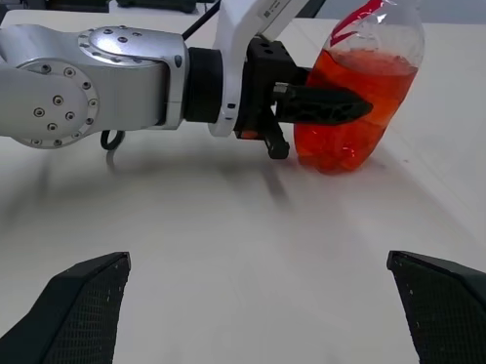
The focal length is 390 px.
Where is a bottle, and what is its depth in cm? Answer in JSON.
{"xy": [358, 92], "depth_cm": 27.9}
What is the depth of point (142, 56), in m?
0.239
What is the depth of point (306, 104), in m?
0.271
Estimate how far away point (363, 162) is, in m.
0.345
